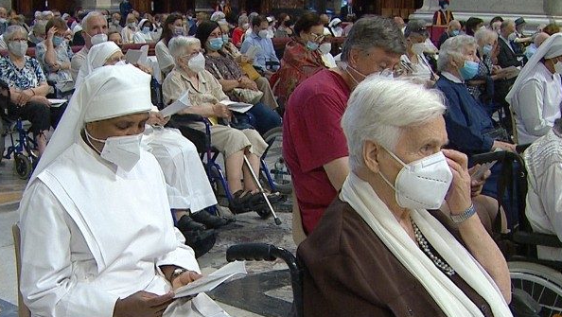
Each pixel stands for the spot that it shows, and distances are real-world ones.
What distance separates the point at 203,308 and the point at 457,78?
11.5 ft

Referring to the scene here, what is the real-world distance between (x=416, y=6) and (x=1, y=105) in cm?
1557

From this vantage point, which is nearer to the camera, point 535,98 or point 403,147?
point 403,147

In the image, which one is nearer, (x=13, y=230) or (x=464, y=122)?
(x=13, y=230)

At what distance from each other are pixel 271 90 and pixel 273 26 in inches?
410

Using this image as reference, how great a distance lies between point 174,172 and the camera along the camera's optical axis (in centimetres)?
544

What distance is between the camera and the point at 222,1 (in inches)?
866

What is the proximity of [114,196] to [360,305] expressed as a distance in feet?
3.30

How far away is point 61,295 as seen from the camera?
235 cm

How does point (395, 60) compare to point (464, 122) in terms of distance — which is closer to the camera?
point (395, 60)

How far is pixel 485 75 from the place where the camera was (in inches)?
363

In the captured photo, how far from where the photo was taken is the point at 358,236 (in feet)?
6.49

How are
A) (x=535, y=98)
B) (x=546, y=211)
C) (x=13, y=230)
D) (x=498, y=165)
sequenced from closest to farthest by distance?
1. (x=13, y=230)
2. (x=546, y=211)
3. (x=498, y=165)
4. (x=535, y=98)

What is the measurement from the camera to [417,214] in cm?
222

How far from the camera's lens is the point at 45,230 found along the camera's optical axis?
239cm

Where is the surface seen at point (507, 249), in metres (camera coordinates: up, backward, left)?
(-0.35, -3.25, -0.88)

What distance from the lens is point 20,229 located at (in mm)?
2498

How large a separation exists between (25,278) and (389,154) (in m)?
1.11

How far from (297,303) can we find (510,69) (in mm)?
8090

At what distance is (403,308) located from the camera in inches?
74.1

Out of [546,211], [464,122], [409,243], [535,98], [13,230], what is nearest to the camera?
[409,243]

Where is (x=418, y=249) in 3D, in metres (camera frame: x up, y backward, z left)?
(-0.23, -2.06, -0.34)

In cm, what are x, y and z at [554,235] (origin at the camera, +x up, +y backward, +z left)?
(-29, -313, -103)
